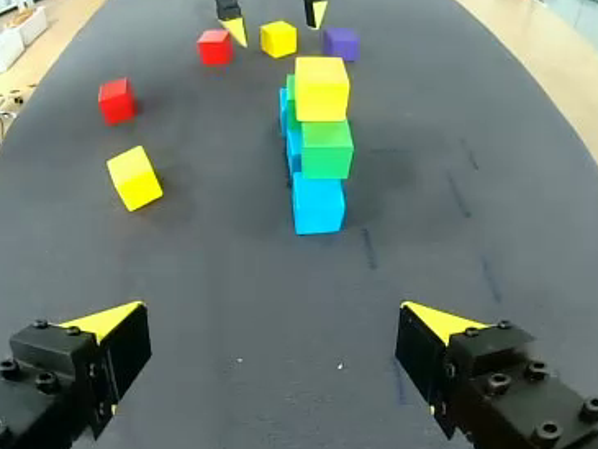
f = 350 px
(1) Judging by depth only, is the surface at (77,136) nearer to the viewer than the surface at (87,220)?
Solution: no
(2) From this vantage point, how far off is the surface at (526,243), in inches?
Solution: 9.0 in, roughly.
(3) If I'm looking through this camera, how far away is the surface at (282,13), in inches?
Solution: Depth: 16.7 in.
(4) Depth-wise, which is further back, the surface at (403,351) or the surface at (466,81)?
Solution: That would be the surface at (466,81).
